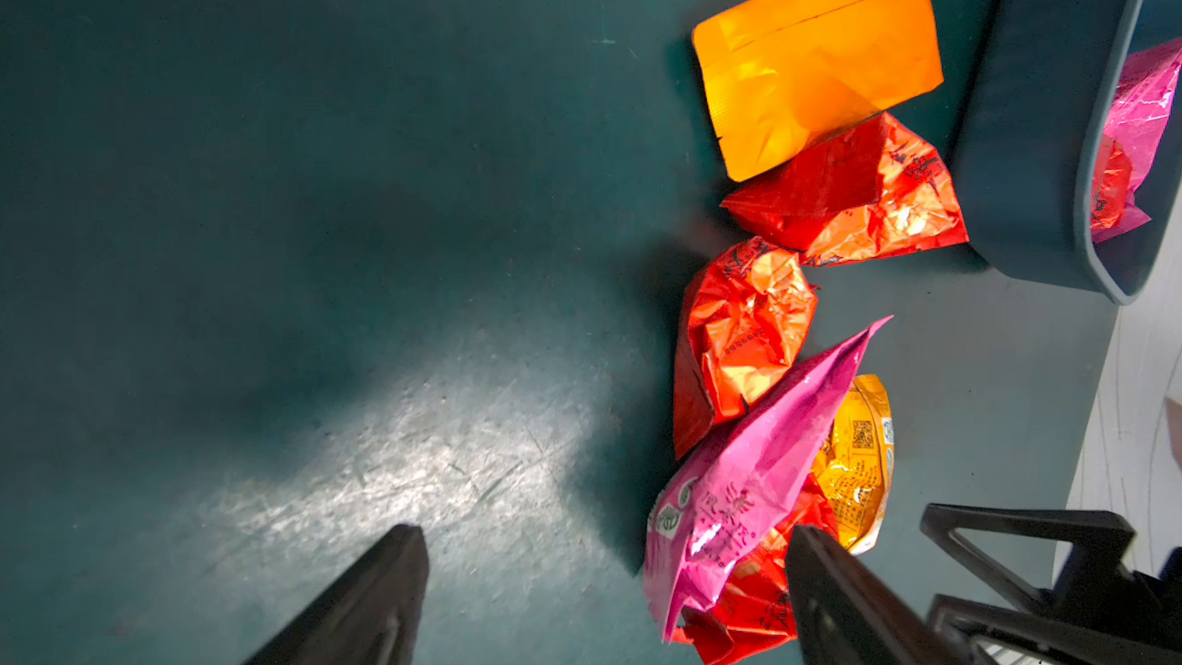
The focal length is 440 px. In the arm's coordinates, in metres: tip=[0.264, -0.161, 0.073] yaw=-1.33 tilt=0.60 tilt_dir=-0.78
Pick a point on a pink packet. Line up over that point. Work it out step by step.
Pink packet: at (754, 468)
Where the gripper would land: (515, 435)
Offset right in the picture ≈ 0.074 m
Offset up in the picture ≈ -0.013 m
Picture right, in the arm's axes = (cos(yaw), sin(yaw)) = (cos(-1.33), sin(-1.33)) = (0.238, -0.971)
Picture up, in the arm's axes = (-sin(yaw), cos(yaw)) = (0.971, 0.238)
Move = offset right × picture right + offset up × picture up = 0.074 × (0.238, -0.971) + (-0.013) × (0.971, 0.238) = (0.005, -0.075) m
Target = tip + move = (0.264, -0.161) + (0.005, -0.075) = (0.269, -0.236) m
Length of the move = √(0.005² + (-0.075)²) = 0.075 m
Lined up before the move (within 0.02 m)? 0.075 ≥ 0.02, so no
